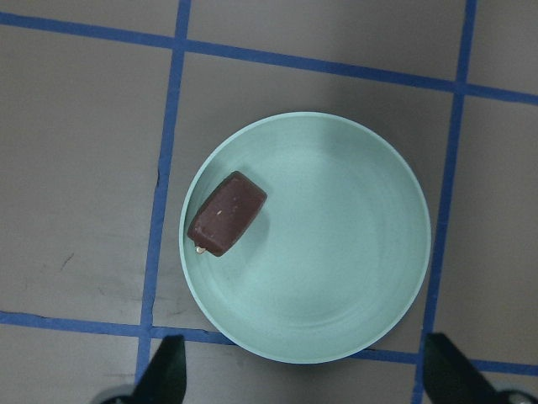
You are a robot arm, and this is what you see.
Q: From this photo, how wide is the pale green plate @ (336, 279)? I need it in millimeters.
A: 200
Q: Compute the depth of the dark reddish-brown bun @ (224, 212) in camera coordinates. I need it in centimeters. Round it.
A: 28
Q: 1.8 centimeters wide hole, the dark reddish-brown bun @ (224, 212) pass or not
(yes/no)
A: No.
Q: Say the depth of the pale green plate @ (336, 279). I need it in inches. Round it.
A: 13
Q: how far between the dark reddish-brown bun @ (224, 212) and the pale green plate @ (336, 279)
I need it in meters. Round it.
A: 0.12
